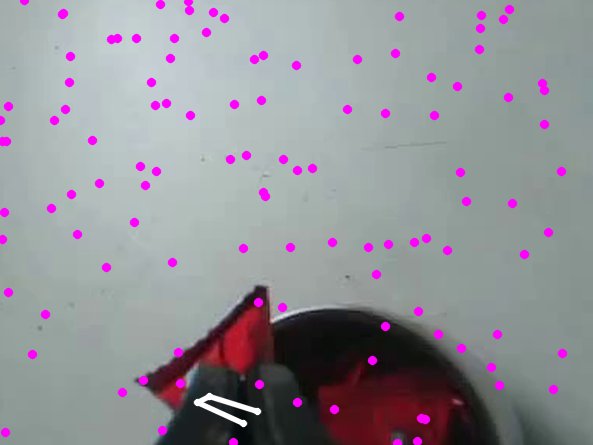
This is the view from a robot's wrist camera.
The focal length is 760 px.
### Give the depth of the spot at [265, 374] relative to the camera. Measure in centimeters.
11 cm

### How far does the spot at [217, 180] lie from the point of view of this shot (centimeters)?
26 cm

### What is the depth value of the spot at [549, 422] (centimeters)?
21 cm

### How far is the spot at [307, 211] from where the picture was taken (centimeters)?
25 cm

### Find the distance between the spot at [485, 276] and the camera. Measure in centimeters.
23 cm

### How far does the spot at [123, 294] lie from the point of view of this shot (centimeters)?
26 cm

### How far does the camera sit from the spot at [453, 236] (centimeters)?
23 cm

